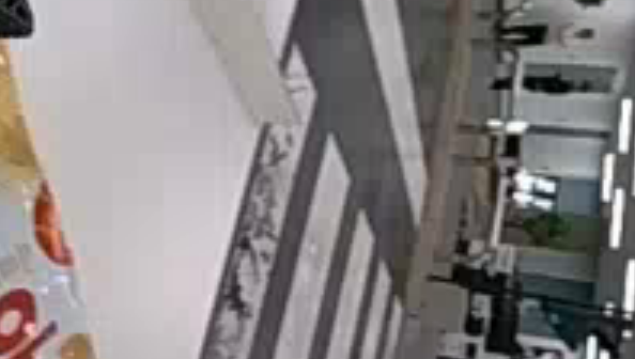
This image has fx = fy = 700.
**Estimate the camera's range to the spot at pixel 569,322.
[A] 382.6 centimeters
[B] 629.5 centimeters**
[B]

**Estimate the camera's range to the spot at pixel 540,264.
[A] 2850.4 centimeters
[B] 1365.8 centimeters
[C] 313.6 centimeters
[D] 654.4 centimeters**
[B]

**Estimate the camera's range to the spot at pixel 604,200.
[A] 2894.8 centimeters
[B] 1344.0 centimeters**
[B]

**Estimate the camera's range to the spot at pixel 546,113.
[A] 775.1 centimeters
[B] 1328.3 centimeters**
[B]

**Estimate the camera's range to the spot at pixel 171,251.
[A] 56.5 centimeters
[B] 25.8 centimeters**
[A]

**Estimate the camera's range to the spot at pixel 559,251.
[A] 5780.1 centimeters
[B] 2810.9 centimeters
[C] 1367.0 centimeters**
[C]

